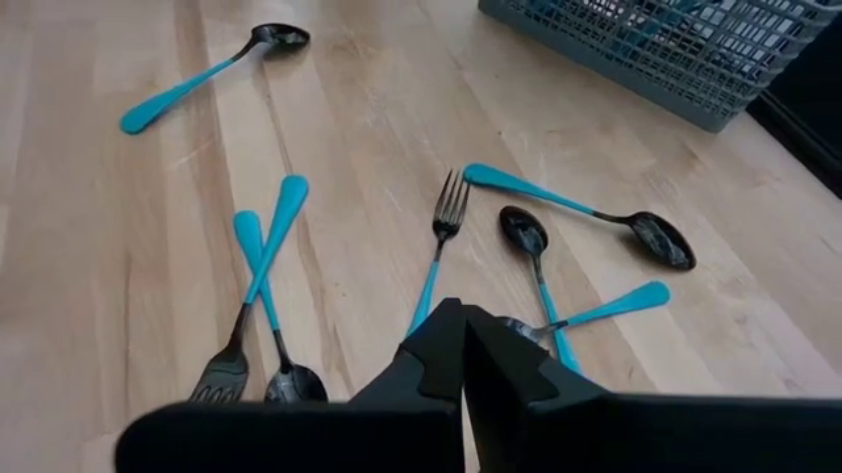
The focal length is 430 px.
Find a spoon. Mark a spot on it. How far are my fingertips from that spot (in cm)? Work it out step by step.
Where the fingertips would meet: at (465, 311), depth ≈ 10.9 cm
Spoon: at (284, 37), depth ≈ 41.3 cm
Forward = object depth − fingertip depth = 41.3 − 10.9 = 30.4 cm
Right of the fingertips ≈ -14.6 cm
Down from the fingertips ≈ -21.5 cm
Straight-line distance = √(forward² + right² + down²) = √(30.4² + (-14.6)² + (-21.5)²) = 40.0 cm
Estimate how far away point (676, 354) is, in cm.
29.5
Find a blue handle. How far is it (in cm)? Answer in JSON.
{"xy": [246, 221], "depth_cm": 30.4}
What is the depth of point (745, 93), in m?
0.401
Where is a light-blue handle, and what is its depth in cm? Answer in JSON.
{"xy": [141, 116], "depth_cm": 34.1}
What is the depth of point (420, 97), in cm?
40.7
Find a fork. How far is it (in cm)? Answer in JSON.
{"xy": [449, 216], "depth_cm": 33.2}
